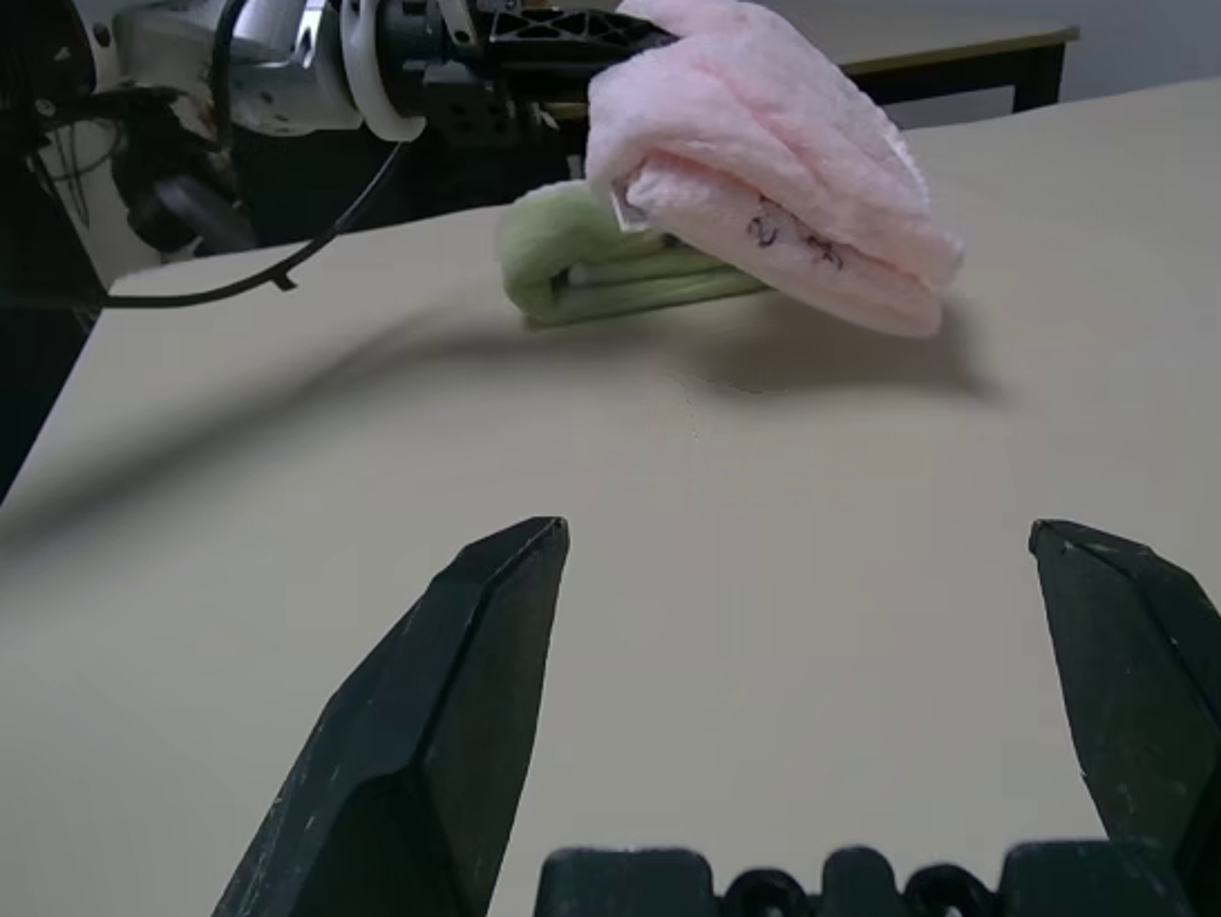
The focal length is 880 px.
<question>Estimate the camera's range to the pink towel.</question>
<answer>31.4cm</answer>
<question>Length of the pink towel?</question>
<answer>14.8cm</answer>
